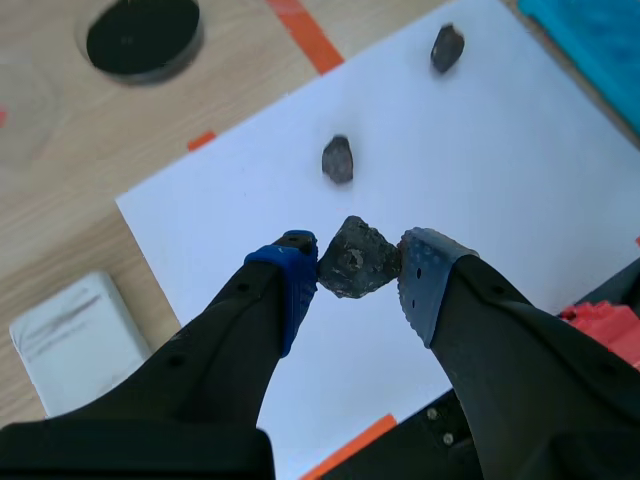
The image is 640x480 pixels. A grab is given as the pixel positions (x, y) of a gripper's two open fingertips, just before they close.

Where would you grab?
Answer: [[304, 163], [369, 162]]

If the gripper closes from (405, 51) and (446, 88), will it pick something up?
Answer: No

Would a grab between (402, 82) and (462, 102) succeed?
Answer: No

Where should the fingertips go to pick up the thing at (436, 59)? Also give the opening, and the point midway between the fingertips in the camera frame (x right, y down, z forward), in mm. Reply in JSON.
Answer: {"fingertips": [[415, 47], [474, 65]], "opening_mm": 40, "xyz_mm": [80, -126, 257]}

